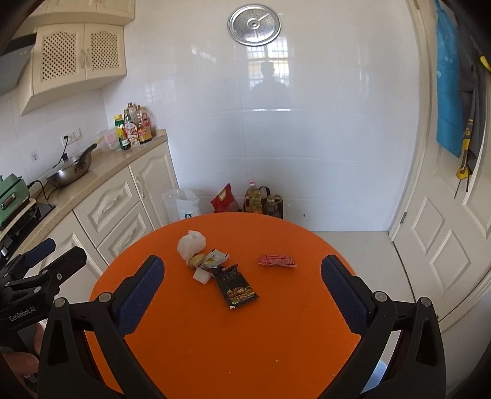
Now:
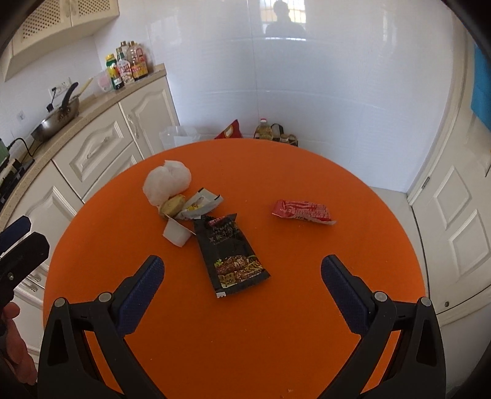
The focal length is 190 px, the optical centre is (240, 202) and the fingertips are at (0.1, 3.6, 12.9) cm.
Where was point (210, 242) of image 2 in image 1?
[223, 281]
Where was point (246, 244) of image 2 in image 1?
[244, 280]
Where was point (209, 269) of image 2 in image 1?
[224, 295]
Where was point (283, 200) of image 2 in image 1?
[265, 254]
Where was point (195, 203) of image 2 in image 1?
[211, 258]
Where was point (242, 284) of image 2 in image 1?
[243, 301]
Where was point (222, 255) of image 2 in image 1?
[231, 287]
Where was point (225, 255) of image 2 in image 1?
[232, 287]
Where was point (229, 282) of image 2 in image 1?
[236, 301]
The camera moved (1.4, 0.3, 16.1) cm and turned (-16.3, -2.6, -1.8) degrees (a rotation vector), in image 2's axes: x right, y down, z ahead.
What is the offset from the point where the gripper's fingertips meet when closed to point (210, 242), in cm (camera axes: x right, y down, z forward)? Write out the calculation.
In image 1: (223, 281)
Lens distortion: too large to triangulate
Depth ≈ 19.9 cm
Right of the camera ≈ -3.2 cm
Down from the camera ≈ 4.4 cm
Offset = (right, down, depth) - fingertips = (-3.2, 4.4, 19.9) - (0.1, 3.6, 12.9) = (-3.3, 0.8, 7.0) cm
Between the fingers? no
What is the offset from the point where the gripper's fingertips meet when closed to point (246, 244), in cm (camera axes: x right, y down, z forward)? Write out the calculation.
In image 1: (244, 280)
Lens distortion: too large to triangulate
Depth ≈ 19.3 cm
Right of the camera = (x - centre x) · depth / focal length = (246 - 240) · 19.3 / 190 = 0.6 cm
Down from the camera = (y - centre y) · depth / focal length = (244 - 202) · 19.3 / 190 = 4.3 cm
Offset = (right, down, depth) - fingertips = (0.6, 4.3, 19.3) - (0.1, 3.6, 12.9) = (0.5, 0.7, 6.4) cm
Between the fingers? no
